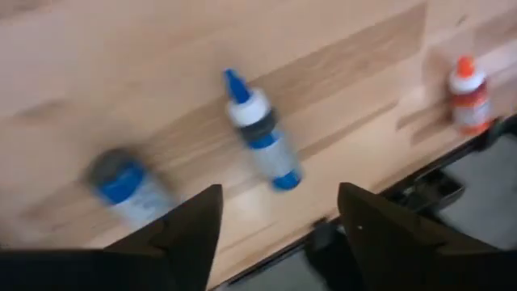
For an observer way out past the blue-capped bottle at (250, 109) and the red candy-colour bottle at (467, 78), facing the camera, which would be the foreground object, the red candy-colour bottle at (467, 78) or the blue-capped bottle at (250, 109)?
the red candy-colour bottle
Which side of the frame should the arm head for if it wants to touch the red candy-colour bottle at (467, 78): right or left?
right
Scanning the picture left to right like English text, which would you reach first, the red candy-colour bottle at (467, 78) or the blue-capped bottle at (250, 109)?
the blue-capped bottle
